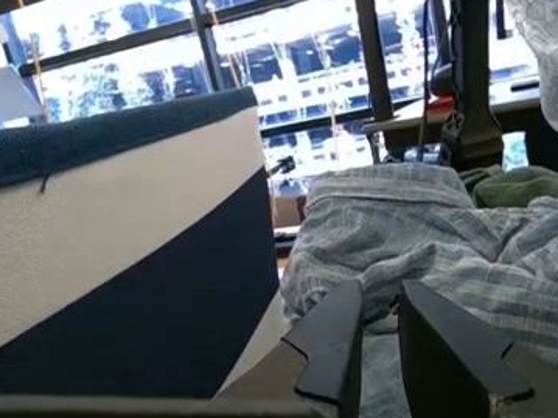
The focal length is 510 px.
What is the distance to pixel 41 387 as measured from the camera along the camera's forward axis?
0.101 metres

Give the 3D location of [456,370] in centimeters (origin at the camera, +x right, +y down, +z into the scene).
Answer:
(2.3, 2.1, 6.3)

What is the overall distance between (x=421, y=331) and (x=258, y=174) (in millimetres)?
166

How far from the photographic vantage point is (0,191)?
0.090m

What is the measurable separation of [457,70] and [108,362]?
2.092 ft

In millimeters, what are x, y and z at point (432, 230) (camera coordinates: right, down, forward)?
(115, 16, 368)

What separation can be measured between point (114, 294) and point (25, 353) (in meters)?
0.026

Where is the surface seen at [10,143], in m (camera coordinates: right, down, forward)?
(-0.046, -0.011, 0.089)

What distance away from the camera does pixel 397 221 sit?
0.377 meters

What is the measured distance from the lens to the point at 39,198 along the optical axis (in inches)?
3.86

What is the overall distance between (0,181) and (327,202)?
1.058 feet

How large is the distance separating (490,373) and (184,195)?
0.357 ft

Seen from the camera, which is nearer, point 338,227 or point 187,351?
point 187,351

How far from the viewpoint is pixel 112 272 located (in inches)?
4.72

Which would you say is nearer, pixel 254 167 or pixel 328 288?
pixel 254 167

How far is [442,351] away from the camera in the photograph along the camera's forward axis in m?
0.069

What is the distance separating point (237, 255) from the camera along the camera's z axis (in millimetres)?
201

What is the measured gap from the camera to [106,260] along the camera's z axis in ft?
0.387

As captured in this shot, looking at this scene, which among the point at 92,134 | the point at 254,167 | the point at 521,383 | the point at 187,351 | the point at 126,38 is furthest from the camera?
the point at 126,38

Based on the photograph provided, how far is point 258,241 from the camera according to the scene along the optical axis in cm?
23.3

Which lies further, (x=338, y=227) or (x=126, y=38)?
(x=126, y=38)

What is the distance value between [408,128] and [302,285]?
0.924 metres

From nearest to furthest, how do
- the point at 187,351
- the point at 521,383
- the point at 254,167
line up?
the point at 521,383, the point at 187,351, the point at 254,167
